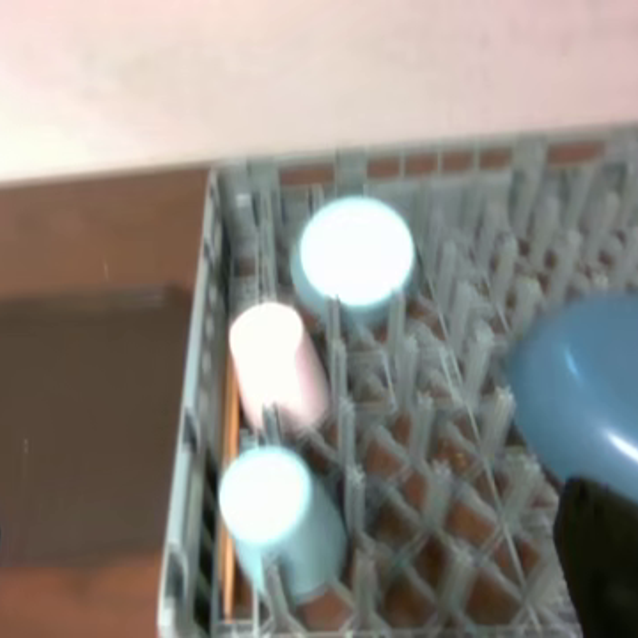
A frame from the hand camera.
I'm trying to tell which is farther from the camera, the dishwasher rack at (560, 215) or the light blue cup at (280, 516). the dishwasher rack
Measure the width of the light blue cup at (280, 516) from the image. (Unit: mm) roughly 60 mm
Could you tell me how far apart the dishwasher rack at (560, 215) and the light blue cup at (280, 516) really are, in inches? roughly 18.3 in
